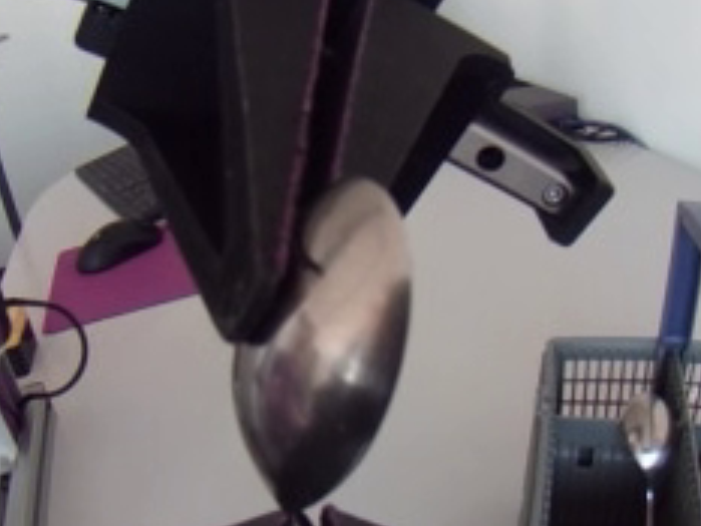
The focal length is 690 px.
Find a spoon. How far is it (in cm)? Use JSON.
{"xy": [320, 380], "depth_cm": 7.3}
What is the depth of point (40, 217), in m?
1.101
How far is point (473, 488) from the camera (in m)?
0.443
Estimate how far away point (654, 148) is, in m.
0.964
